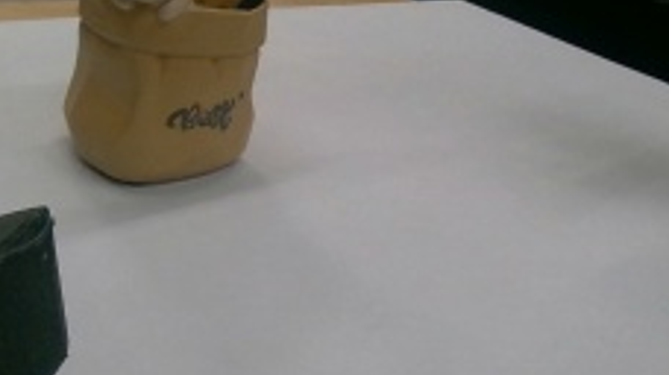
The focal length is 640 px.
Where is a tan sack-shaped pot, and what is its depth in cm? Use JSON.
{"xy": [156, 98], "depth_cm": 25.5}
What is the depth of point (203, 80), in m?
0.26
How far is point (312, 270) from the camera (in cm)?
25.0
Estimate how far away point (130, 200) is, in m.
0.27
